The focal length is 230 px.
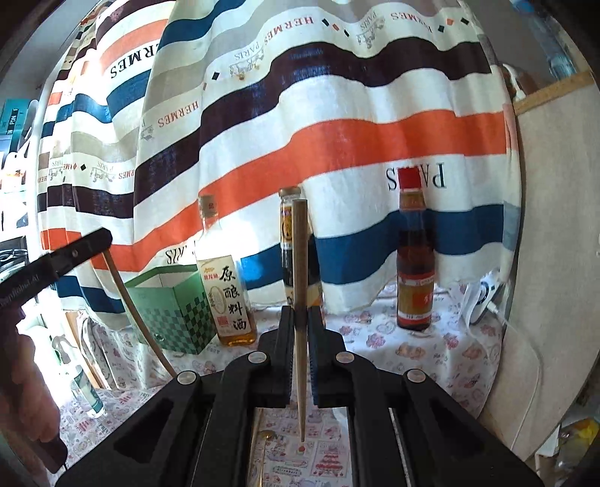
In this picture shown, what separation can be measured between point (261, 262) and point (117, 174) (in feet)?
1.486

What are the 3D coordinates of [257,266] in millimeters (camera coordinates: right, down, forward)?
(-72, 24, 384)

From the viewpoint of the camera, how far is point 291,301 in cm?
34.8

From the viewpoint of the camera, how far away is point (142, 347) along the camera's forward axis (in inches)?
15.66

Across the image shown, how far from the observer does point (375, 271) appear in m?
0.304

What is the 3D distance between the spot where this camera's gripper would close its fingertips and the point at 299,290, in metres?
0.023

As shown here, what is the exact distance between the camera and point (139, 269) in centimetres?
42.0

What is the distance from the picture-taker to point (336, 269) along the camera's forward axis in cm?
28.9

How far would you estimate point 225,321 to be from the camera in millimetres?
353

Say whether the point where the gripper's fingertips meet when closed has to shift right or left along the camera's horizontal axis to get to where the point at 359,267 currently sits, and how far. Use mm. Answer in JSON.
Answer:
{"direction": "right", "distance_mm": 74}

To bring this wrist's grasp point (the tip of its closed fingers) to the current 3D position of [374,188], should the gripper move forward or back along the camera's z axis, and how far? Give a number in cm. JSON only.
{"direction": "forward", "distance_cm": 15.5}

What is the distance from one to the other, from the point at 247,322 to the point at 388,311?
25.1 cm

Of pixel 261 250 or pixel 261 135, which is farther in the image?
pixel 261 250

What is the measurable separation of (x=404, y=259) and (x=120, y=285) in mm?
353

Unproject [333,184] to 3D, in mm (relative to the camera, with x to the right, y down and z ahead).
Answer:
(39, -79, 259)

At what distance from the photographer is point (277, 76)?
0.249 meters

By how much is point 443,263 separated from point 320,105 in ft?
0.892

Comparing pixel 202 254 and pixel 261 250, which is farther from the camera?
pixel 261 250

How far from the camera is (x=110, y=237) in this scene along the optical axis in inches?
5.41

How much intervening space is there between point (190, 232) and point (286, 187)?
0.762ft

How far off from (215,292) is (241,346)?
10.5 centimetres

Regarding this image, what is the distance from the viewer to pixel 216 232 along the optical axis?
1.105 ft

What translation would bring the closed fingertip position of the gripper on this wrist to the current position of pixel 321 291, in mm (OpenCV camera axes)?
(32, 23, 222)

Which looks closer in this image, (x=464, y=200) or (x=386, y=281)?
(x=464, y=200)

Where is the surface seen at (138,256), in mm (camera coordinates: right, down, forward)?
(-346, 9, 408)
